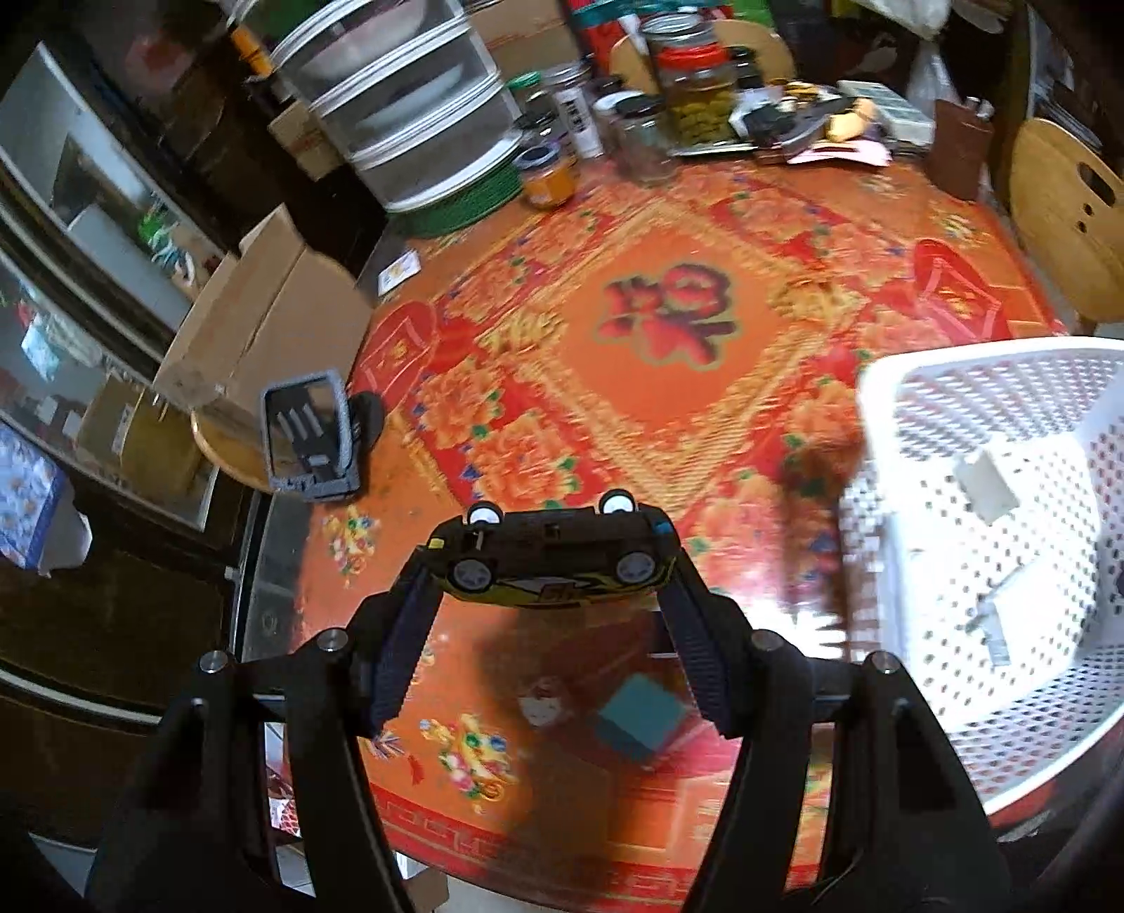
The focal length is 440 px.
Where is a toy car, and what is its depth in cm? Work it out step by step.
Position in the image: (540, 559)
Edge pixels: (426, 562), (679, 540)
Size in pixels = √((679 − 426)² + (562 − 540)²) = 254 px
True size ≈ 6.2 cm
Depth = focal length × true size ÷ size in pixels = 440 × 6.2 ÷ 254 = 10.7 cm
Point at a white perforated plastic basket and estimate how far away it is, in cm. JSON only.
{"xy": [907, 492], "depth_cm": 12.6}
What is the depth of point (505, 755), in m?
0.254
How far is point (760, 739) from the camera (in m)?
0.047
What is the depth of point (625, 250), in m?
0.423
